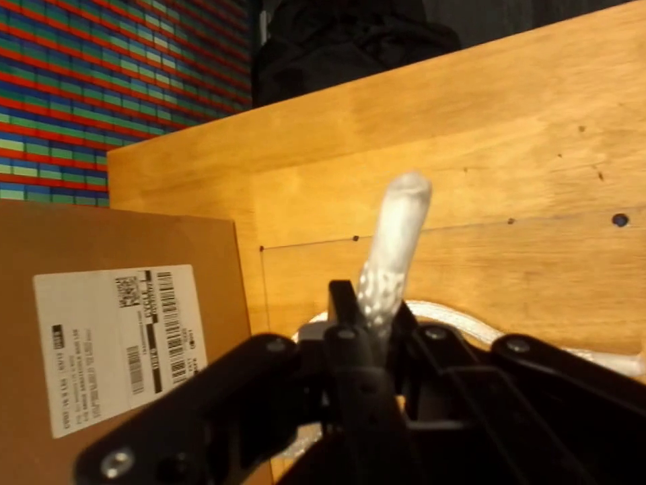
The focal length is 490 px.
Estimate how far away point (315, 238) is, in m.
0.47
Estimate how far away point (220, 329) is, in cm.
45.7
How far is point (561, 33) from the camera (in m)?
0.36
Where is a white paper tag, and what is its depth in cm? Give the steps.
Location: (123, 342)
Edge pixels: (113, 270), (130, 408)
Apparent span = sqrt((130 - 113)^2 + (408 - 270)^2) = 139 px
True span ≈ 9.9 cm
Depth = focal length * true span / apparent span = 490 * 9.9 / 139 = 34.9 cm
